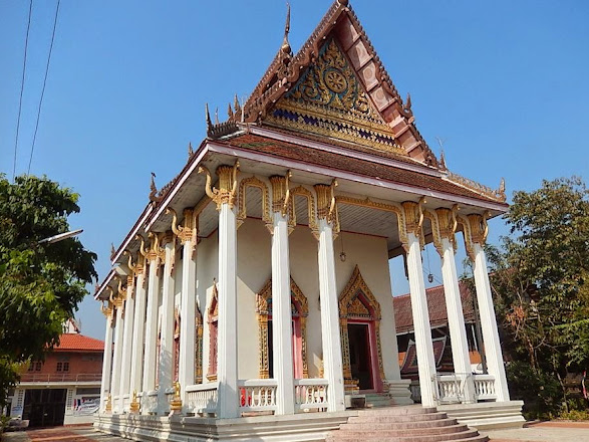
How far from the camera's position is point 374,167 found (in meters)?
10.4

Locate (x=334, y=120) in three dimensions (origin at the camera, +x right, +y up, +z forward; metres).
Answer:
(0.90, 2.27, 11.28)

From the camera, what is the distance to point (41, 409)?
94.0 feet

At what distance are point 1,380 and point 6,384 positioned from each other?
1.01ft

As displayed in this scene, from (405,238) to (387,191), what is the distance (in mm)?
1062

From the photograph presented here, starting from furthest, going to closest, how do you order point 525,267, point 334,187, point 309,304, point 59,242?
point 525,267 → point 309,304 → point 334,187 → point 59,242

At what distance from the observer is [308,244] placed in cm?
1120

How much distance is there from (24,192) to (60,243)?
927 mm

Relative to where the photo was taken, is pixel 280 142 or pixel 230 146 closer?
pixel 230 146

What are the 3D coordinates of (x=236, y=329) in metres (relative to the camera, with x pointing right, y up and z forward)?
(-0.85, -1.59, 7.31)

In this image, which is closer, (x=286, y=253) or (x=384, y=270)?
(x=286, y=253)

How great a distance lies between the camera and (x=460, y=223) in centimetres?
1100

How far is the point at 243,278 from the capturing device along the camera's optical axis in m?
10.1

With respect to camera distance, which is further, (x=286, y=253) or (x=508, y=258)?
(x=508, y=258)

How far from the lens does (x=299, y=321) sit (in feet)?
33.9

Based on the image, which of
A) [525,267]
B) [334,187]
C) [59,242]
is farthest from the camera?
[525,267]

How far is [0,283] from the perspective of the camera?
5697 millimetres

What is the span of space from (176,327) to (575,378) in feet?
35.7

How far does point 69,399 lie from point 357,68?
26.8m

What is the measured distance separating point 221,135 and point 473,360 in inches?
608

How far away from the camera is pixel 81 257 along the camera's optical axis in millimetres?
7892

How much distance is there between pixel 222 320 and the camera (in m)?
7.29

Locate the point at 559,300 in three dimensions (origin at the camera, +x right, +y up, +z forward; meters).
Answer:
(6.98, -2.10, 13.18)
